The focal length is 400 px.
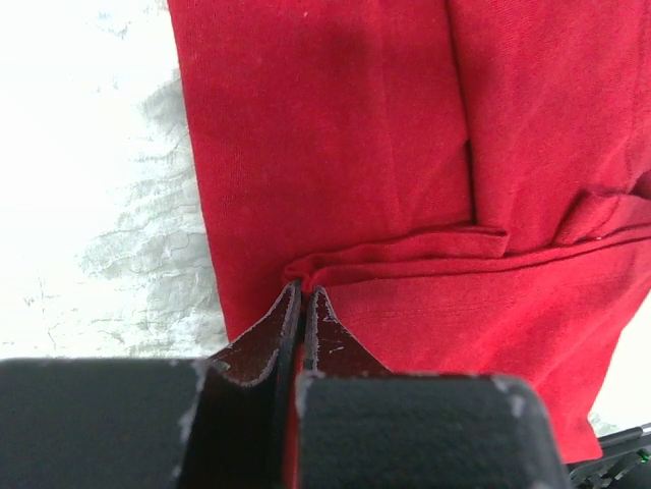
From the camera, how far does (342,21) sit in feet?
0.393

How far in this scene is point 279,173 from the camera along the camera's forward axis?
0.136 meters

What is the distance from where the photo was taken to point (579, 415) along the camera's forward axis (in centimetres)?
26.8

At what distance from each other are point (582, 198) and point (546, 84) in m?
0.060

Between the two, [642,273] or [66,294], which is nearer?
[66,294]

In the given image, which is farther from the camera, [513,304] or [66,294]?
[513,304]

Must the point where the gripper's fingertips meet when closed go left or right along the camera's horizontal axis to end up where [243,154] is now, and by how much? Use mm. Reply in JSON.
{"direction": "left", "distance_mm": 20}

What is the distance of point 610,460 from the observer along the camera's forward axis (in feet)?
1.300

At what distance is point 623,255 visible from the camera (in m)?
0.203

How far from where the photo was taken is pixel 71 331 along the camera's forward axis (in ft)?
0.462

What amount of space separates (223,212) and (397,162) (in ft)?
0.215

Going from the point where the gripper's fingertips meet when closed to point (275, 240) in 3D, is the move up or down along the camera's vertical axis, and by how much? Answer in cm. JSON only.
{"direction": "up", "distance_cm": 2.0}

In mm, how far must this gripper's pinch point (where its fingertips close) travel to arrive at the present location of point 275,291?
16

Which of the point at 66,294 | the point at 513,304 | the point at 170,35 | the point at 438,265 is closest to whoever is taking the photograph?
the point at 170,35

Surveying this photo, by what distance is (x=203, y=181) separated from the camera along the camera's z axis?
131 millimetres

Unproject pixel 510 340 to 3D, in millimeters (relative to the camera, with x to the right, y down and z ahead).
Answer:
(99, 50, 210)

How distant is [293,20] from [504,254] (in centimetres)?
12.8

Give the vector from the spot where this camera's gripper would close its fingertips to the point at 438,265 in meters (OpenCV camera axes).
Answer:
(0.054, -0.010, 0.018)

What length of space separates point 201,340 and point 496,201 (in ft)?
0.435

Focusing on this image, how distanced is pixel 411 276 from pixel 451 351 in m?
0.055

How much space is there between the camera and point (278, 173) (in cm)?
13.6

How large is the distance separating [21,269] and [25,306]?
0.014 m

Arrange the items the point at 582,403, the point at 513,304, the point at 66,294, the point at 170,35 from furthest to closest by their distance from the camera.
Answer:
1. the point at 582,403
2. the point at 513,304
3. the point at 66,294
4. the point at 170,35

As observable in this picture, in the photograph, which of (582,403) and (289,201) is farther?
(582,403)

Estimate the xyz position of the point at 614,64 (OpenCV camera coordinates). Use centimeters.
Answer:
(11.1, -7.0, 15.1)

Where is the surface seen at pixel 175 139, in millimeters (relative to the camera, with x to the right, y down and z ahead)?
(-47, -34, 125)

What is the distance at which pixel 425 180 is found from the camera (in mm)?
154
